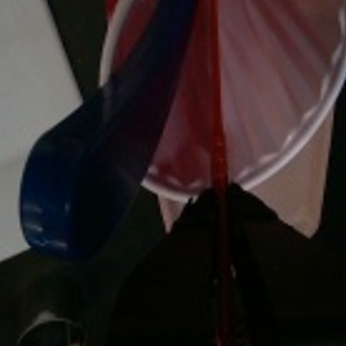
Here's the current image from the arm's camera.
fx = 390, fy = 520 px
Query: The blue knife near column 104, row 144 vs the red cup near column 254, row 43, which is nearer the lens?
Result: the blue knife
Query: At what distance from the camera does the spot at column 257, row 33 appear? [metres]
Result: 0.186 metres
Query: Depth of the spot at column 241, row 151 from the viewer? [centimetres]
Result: 18.7 centimetres
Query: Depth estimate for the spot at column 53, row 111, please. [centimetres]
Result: 26.7 centimetres
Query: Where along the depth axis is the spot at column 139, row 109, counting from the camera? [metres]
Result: 0.114 metres
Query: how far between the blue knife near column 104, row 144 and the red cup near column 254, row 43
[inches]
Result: 4.4 inches
